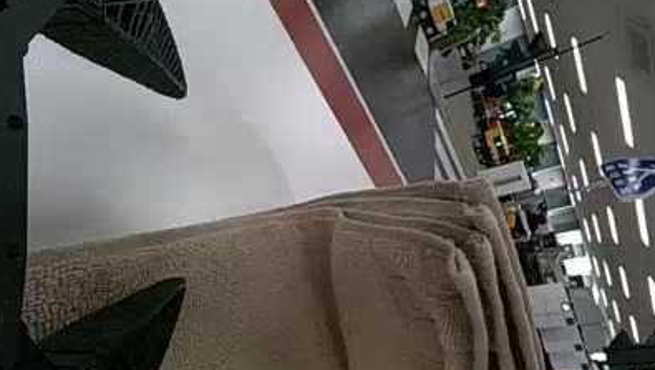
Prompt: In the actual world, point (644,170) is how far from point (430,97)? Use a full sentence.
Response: The segment joining point (644,170) and point (430,97) has a length of 3.82 meters.

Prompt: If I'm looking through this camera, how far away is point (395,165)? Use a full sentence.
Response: In camera coordinates, point (395,165) has a depth of 3.33 meters.

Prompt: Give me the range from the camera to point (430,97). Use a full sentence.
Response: Seen from the camera, point (430,97) lies at a depth of 6.12 meters.

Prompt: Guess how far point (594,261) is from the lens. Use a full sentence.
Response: The distance from the camera to point (594,261) is 6.71 meters.

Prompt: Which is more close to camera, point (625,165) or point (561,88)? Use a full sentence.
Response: Between point (625,165) and point (561,88), the one closer to the camera is point (625,165).

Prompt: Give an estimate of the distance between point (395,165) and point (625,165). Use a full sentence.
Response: The distance separating point (395,165) and point (625,165) is roughly 1.77 meters.

